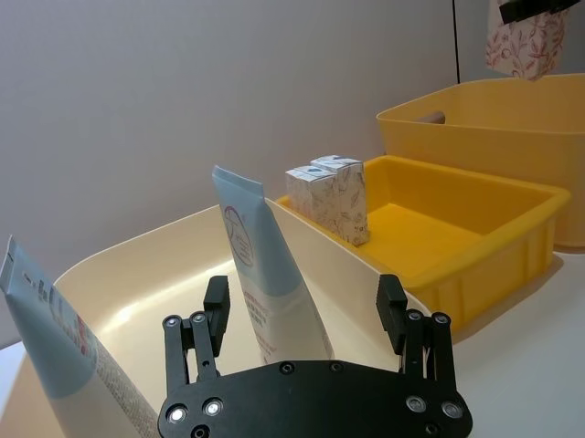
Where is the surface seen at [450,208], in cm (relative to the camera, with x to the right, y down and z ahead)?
(18.1, -1.4, 40.9)

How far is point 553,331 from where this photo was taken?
0.263 meters

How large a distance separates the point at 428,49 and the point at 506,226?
0.371 metres

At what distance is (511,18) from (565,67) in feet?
1.505

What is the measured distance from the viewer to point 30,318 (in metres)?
0.150

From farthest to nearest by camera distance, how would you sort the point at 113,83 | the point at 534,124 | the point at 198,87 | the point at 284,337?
1. the point at 534,124
2. the point at 198,87
3. the point at 113,83
4. the point at 284,337

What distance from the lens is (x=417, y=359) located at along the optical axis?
0.449 feet

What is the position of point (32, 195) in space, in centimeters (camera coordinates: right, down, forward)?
(-28.8, -2.8, 39.6)

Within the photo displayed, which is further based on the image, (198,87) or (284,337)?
(198,87)

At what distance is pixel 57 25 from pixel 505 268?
47.7 cm

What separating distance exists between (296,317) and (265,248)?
0.048 m

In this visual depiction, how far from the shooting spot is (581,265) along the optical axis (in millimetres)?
315

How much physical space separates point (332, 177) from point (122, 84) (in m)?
0.255

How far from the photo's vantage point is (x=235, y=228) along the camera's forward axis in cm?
20.8

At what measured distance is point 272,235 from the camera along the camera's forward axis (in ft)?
0.597

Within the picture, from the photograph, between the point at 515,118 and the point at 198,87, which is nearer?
the point at 198,87

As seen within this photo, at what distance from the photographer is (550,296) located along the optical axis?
0.293m

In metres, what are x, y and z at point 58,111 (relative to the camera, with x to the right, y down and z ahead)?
(-0.250, -0.117, 0.382)

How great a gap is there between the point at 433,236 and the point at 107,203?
384mm

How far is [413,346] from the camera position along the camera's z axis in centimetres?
14.2

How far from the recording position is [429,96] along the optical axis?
1.780 ft

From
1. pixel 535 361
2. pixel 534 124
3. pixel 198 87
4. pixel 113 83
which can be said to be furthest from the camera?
pixel 534 124

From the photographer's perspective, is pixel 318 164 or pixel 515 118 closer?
pixel 318 164
